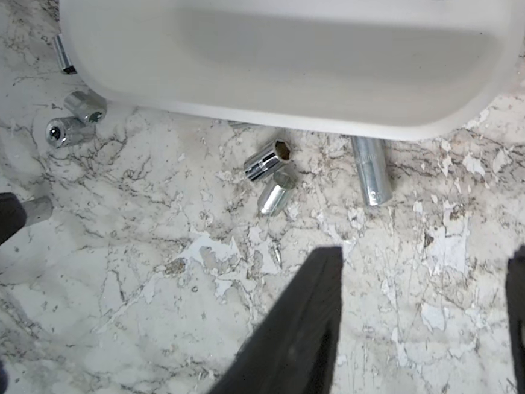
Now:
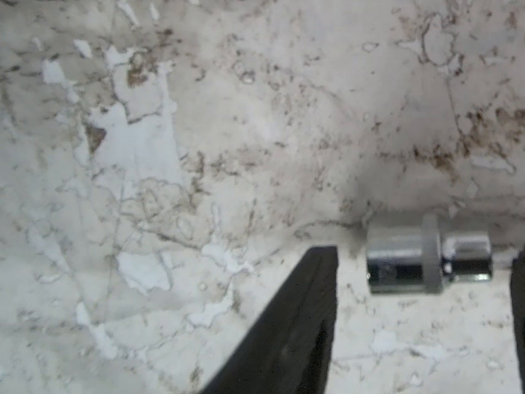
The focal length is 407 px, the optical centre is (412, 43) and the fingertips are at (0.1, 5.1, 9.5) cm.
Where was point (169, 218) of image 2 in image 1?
[453, 289]
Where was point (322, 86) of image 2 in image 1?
out of view
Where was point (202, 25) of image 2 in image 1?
[489, 198]
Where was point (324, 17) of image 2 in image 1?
out of view
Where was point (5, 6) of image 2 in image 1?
[406, 175]
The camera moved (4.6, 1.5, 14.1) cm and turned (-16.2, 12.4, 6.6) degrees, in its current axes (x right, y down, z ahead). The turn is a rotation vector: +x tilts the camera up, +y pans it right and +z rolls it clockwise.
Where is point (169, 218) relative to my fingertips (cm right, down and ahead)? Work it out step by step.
Match in image 1: (453, 289)
Lens distortion: small
Without the rotation = (453, 289) rotated by (16.2, -12.4, -6.6) degrees = (383, 150)
Disparity in x = 383 - 169 = 214 px
Pixels from centre = 383 - 412 = -29 px
Depth = (focal length · move right - pixels from centre · move ahead) / disparity = (407 · 4.6 - (-29) · 14.1) / 214 = (1872.2 - (-408.9)) / 214 = 2281.1 / 214 = 10.7 cm
Right of the camera ≈ -6.4 cm
Down from the camera ≈ 4.3 cm
Offset = (right, down, depth) - fingertips = (-6.4, 4.3, 10.7) - (0.1, 5.1, 9.5) = (-6.5, -0.8, 1.2) cm
Between the fingers? no
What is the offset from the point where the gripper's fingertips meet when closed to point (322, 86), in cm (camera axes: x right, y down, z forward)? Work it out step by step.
Match in image 1: out of view, so can't triangulate
Estimated depth ≈ 9.8 cm
Right of the camera = (x - centre x) · depth / focal length = (322 - 412) · 9.8 / 407 = -2.2 cm
Down from the camera = (y - centre y) · depth / focal length = (86 - 43) · 9.8 / 407 = 1.0 cm
Offset = (right, down, depth) - fingertips = (-2.2, 1.0, 9.8) - (0.1, 5.1, 9.5) = (-2.3, -4.1, 0.3) cm
Between the fingers? no
